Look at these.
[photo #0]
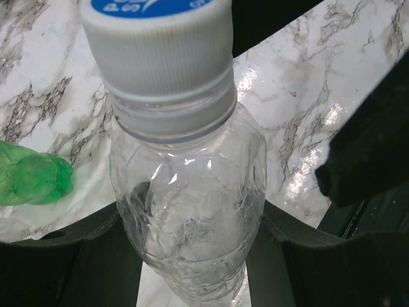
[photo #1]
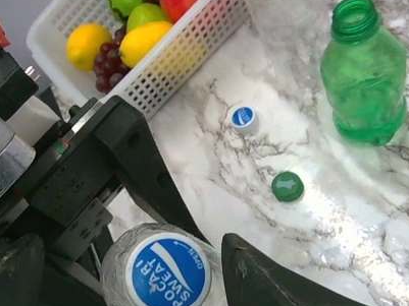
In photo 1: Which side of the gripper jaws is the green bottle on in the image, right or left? Right
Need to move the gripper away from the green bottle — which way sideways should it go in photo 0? Right
